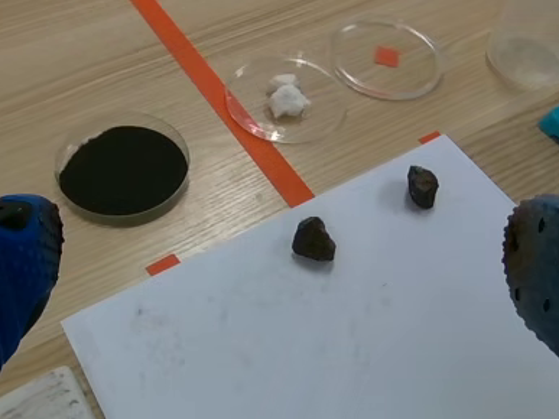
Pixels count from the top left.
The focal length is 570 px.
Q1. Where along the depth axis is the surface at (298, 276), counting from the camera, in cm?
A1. 34.5

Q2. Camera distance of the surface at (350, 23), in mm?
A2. 494

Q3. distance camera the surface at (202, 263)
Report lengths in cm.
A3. 34.3

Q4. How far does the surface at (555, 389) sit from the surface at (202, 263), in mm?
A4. 212

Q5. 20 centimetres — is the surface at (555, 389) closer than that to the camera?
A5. No

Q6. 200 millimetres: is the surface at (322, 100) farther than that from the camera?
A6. Yes

